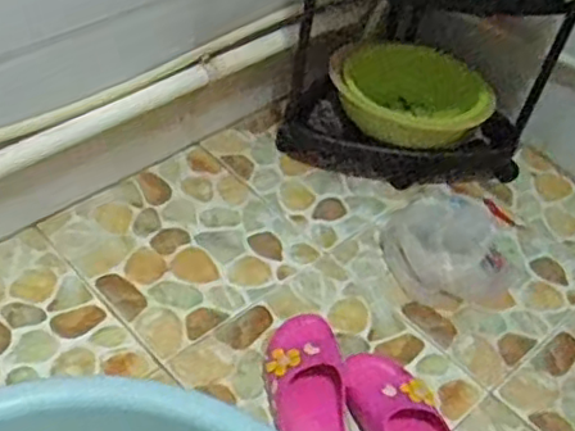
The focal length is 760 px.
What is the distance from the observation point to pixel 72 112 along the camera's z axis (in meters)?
1.081

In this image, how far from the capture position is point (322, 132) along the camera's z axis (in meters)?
1.214

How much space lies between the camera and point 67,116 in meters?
1.078

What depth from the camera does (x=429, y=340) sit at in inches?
40.62

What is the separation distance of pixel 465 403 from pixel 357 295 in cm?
21.1

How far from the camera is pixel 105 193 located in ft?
3.762

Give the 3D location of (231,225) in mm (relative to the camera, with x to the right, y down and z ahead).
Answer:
(-83, 15, 1123)

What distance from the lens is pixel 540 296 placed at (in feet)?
3.581

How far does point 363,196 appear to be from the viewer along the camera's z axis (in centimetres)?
118.8

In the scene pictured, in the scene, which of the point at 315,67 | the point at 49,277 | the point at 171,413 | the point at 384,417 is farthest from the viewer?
the point at 315,67

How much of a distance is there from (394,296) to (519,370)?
0.190 m

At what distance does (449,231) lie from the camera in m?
1.087

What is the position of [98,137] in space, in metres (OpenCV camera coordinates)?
(-0.304, -0.124, 1.222)

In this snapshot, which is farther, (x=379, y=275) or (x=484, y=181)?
(x=484, y=181)

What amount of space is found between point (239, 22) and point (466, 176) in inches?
16.77

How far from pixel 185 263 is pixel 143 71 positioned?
286mm

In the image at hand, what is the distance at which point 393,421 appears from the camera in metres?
0.894

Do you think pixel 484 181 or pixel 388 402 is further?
pixel 484 181

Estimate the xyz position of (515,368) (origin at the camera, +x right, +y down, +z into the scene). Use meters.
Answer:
(0.299, 0.202, 1.002)

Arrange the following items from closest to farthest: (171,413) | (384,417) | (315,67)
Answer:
1. (171,413)
2. (384,417)
3. (315,67)

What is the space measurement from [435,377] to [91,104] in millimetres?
608

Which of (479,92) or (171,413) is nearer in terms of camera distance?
(171,413)

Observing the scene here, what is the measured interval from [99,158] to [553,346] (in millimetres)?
742
